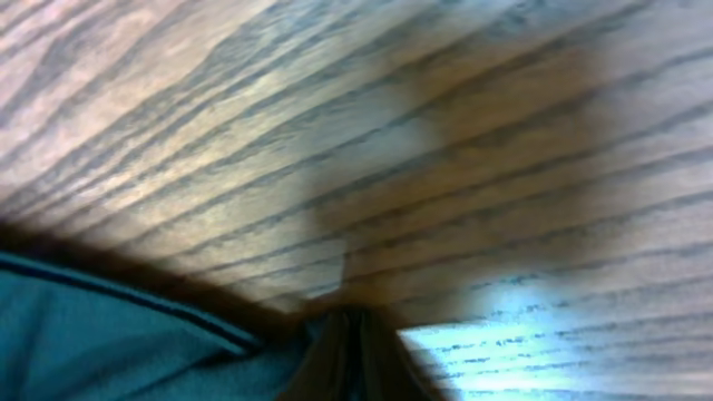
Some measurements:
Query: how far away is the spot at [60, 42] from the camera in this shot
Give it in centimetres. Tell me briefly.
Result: Around 9.8 cm.
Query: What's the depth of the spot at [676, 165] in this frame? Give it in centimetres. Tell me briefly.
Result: Roughly 6.8 cm from the viewpoint.
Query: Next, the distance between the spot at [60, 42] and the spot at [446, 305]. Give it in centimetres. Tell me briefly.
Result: Roughly 12.5 cm.
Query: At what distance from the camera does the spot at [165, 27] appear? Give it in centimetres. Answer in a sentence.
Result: It's 8.8 cm away.
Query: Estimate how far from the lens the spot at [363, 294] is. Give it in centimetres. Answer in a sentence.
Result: I'd estimate 9.7 cm.
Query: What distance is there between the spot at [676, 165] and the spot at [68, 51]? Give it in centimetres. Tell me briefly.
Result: Best guess: 14.7 cm.
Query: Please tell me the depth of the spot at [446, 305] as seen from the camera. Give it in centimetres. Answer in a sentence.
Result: That's 9.2 cm.
